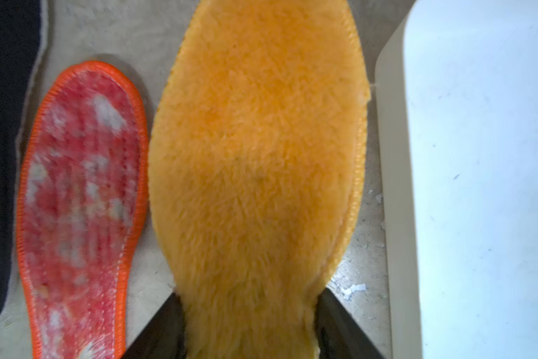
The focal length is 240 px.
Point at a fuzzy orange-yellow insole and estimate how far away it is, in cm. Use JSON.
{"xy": [256, 126], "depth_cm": 8.2}
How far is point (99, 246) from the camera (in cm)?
14.0
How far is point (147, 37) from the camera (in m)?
0.141
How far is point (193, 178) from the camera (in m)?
0.084
